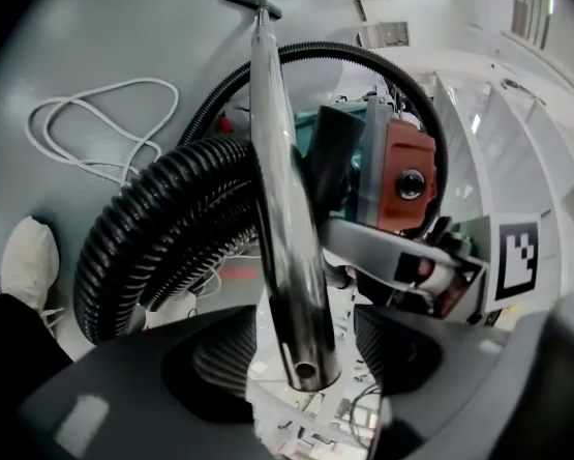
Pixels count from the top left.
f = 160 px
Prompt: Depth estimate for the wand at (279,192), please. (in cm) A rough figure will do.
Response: approx. 9 cm

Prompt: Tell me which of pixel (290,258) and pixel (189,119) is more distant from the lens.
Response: pixel (189,119)

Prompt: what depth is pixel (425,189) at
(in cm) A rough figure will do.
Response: approx. 17 cm

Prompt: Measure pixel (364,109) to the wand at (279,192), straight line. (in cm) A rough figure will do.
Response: approx. 31 cm

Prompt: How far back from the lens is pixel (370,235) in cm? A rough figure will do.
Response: approx. 10 cm

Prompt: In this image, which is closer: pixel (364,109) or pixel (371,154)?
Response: pixel (371,154)

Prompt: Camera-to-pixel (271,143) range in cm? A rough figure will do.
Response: approx. 9 cm

